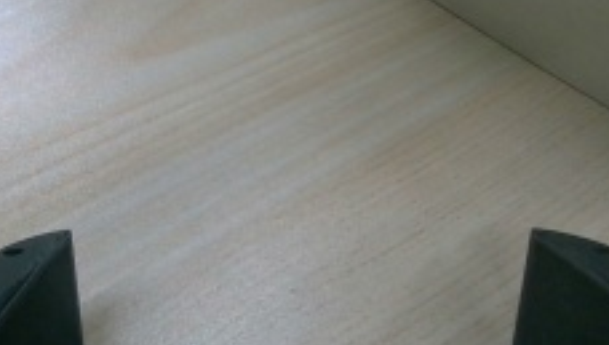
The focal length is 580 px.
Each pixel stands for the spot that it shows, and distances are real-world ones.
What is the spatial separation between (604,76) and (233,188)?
0.089 meters

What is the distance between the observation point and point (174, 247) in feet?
0.371

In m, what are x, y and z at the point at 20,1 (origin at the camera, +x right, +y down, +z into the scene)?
(-0.074, -0.044, 0.148)

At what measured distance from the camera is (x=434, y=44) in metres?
0.150

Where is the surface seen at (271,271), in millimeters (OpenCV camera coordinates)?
(-7, 19, 112)

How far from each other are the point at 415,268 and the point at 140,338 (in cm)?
5.5

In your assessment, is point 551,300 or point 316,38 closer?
point 551,300

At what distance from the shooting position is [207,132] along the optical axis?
0.425 feet

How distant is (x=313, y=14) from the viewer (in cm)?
15.3

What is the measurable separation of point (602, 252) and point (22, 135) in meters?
0.114

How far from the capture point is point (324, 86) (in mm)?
140

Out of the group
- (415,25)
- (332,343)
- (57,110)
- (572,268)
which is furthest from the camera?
(415,25)

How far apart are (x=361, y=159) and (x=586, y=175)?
4.9 cm

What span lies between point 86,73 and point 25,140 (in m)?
0.023

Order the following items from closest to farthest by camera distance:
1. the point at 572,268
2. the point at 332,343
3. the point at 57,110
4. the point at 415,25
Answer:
the point at 572,268 → the point at 332,343 → the point at 57,110 → the point at 415,25

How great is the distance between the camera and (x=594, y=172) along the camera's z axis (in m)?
0.132

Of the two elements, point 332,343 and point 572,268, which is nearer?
point 572,268

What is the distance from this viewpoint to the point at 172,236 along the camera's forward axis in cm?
11.5

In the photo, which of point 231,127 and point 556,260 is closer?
point 556,260

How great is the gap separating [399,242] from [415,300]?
1.3cm

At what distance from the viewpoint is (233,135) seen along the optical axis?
130mm

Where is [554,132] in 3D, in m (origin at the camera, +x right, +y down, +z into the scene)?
(0.056, -0.009, 0.137)

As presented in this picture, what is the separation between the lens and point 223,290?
0.109 metres
